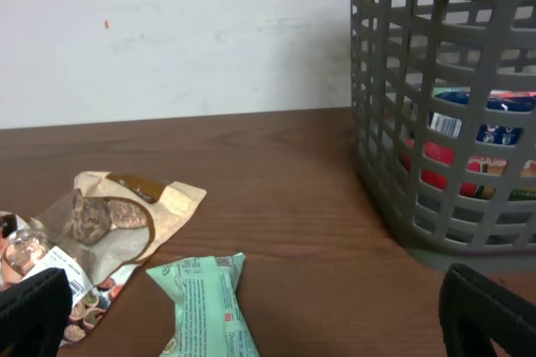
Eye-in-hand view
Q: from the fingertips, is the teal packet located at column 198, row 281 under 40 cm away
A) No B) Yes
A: B) Yes
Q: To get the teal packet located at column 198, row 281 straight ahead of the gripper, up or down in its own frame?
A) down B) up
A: A) down
